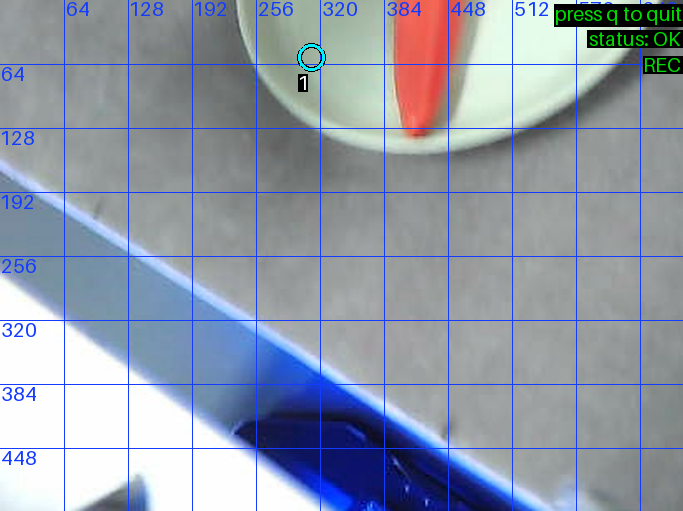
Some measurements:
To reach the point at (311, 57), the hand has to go left.
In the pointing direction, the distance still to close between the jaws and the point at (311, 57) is 11.2 in.
